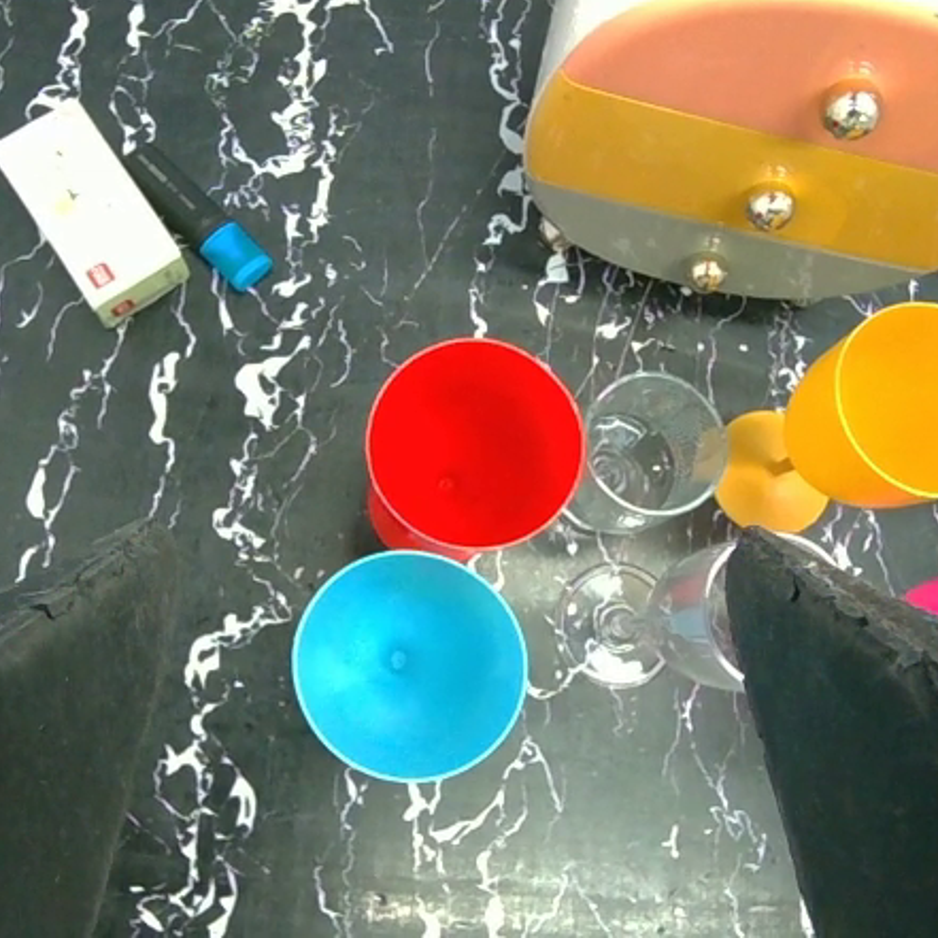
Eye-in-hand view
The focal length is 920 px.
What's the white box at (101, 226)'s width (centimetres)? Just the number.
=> 5.4
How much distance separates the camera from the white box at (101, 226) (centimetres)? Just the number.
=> 49.0
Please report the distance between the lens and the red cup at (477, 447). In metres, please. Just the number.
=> 0.426
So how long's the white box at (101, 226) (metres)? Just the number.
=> 0.117
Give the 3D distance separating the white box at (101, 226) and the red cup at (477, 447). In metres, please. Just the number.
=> 0.241
